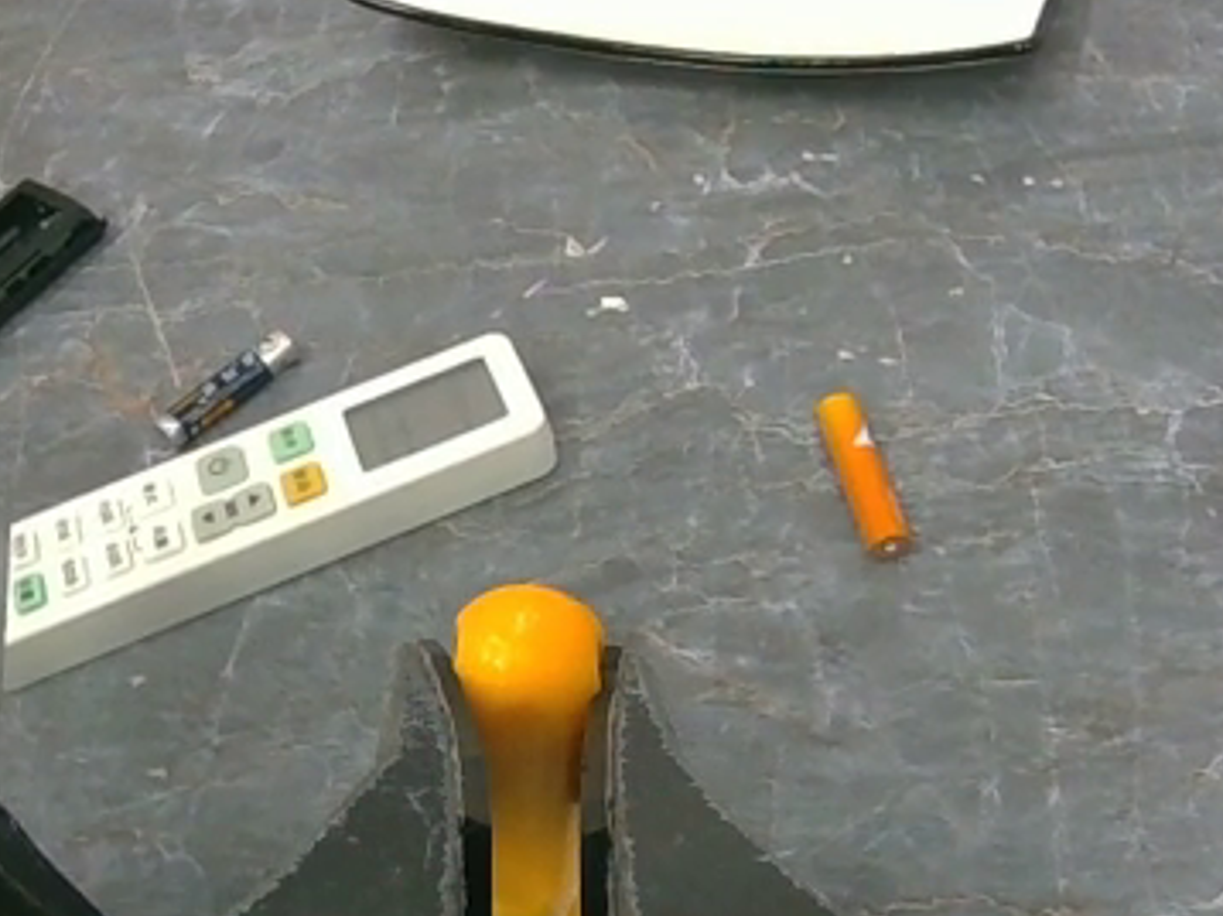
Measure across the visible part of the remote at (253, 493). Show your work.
Real size ≈ 3.6 cm
Edge pixels: (231, 438), (286, 574)
Apparent size = sqrt((286 - 231)^2 + (574 - 438)^2) = 147 px
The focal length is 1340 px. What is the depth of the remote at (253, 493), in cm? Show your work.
Depth = focal length * real size / apparent size = 1340 * 3.6 / 147 = 32.8 cm
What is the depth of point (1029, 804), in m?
0.27
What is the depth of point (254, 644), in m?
0.32
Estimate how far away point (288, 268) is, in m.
0.39
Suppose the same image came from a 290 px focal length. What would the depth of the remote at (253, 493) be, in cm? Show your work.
Depth = focal length * real size / apparent size = 290 * 3.6 / 147 = 7.1 cm
